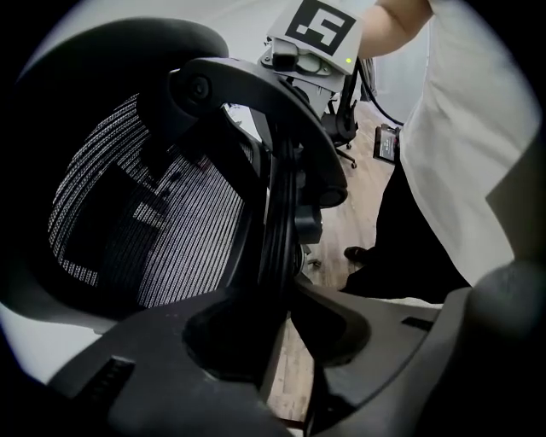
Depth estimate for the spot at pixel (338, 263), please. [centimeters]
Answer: approx. 105.1 centimeters
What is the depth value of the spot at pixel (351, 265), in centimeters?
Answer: approx. 100.4 centimeters
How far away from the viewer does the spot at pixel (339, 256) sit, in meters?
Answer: approx. 1.075 meters
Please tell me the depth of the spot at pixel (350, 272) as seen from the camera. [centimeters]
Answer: approx. 97.8 centimeters
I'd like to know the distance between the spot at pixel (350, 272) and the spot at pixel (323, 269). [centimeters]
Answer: approx. 23.6 centimeters
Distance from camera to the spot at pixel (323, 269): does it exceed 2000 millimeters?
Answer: no
